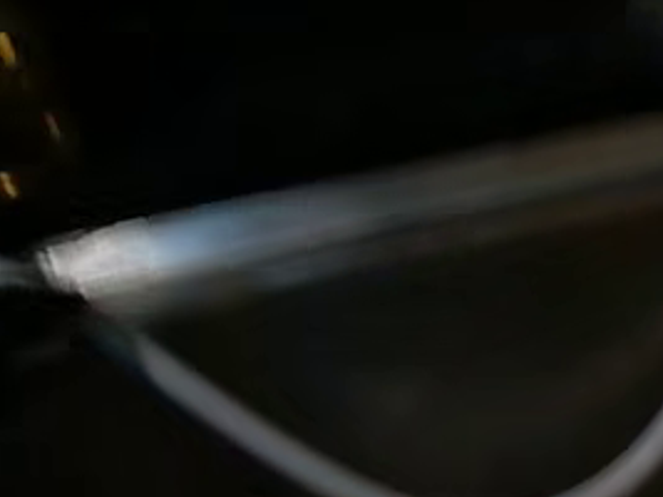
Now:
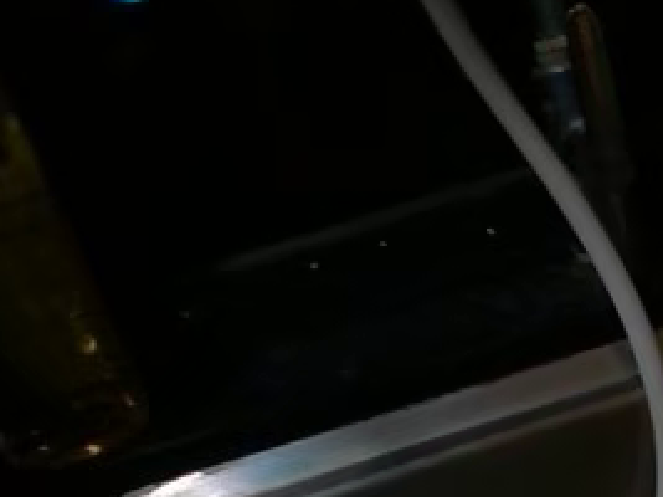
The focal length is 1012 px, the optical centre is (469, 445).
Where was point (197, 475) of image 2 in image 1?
[140, 223]
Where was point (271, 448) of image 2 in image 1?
[240, 197]
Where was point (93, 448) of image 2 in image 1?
[5, 178]
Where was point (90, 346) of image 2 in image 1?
[8, 42]
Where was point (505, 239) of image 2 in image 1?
out of view
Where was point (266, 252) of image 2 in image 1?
out of view
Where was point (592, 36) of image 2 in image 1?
out of view
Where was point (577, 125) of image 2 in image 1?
out of view
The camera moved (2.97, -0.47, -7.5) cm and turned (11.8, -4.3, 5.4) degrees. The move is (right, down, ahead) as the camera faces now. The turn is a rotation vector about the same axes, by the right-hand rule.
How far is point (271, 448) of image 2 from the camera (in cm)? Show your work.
In image 1: (240, 197)
Lens distortion: small
Corrected for the turn = (240, 197) rotated by (-11.8, 4.3, -5.4) degrees = (312, 430)
Disparity in x = 312 - 271 = 41 px
Pixels from centre = 312 - 469 = -157 px
Depth = (focal length * move right - pixels from centre * move ahead) / disparity = (1012 * 2.97 - (-157) * (-7.5)) / 41 = (3005.64 - 1177.5) / 41 = 1828.14 / 41 = 44.6 cm
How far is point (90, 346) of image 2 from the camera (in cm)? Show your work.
In image 1: (8, 42)
Lens distortion: small
Corrected for the turn = (8, 42) rotated by (-11.8, 4.3, -5.4) degrees = (95, 313)
Disparity in y = 313 - 346 = -33 px
Pixels from centre = 313 - 445 = -132 px
Depth = (focal length * move down - pixels from centre * move ahead) / disparity = (1012 * (-0.47) - (-132) * (-7.5)) / (-33) = (-475.64 - 990) / (-33) = -1465.64 / (-33) = 44.4 cm
